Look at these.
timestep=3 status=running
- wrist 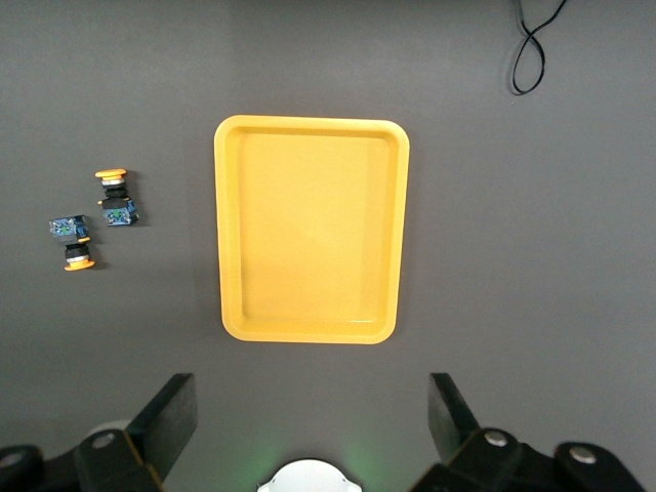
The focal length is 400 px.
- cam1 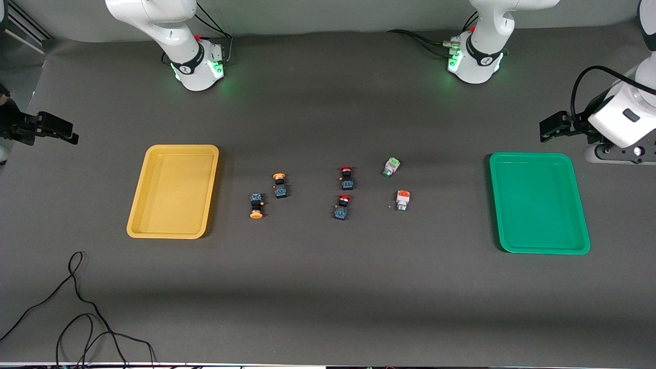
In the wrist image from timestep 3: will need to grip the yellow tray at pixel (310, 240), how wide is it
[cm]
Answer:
26.8
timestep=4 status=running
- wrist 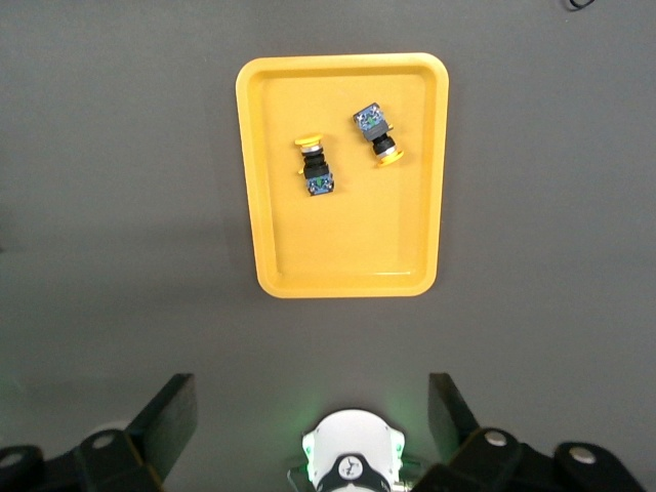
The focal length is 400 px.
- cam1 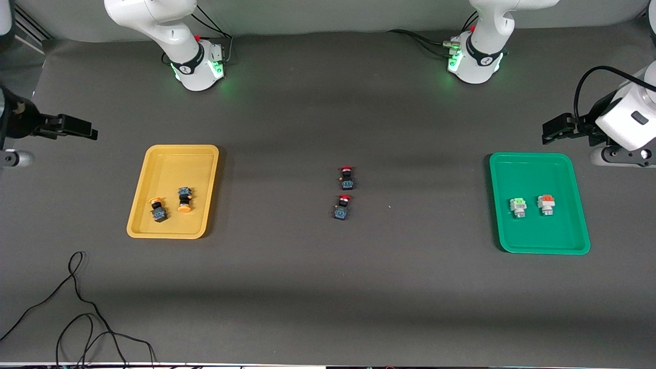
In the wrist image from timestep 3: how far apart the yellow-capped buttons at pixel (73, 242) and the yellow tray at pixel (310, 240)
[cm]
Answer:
35.5
